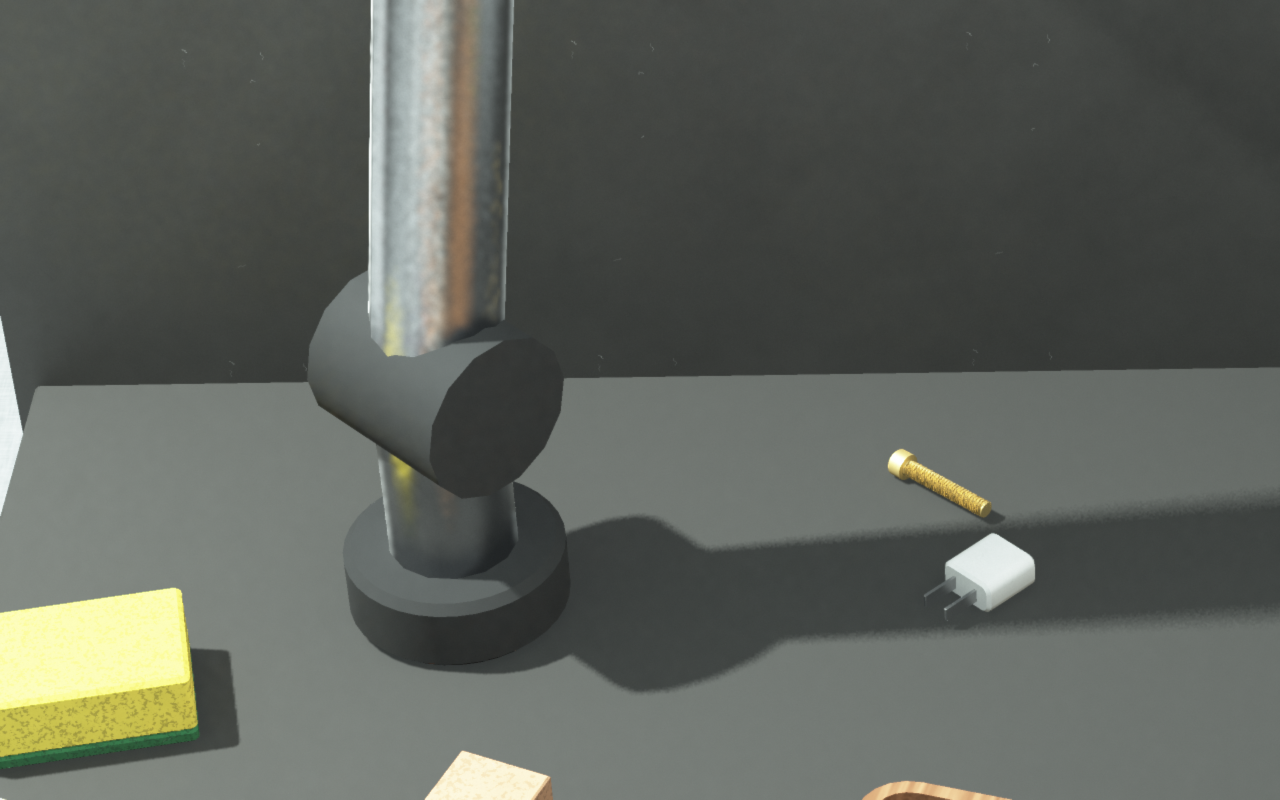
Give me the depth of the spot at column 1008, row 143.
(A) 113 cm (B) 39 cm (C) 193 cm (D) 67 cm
(C) 193 cm
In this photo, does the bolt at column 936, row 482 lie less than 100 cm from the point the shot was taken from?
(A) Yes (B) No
(B) No
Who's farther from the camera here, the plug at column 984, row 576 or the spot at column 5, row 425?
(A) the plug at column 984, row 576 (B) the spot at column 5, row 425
(B) the spot at column 5, row 425
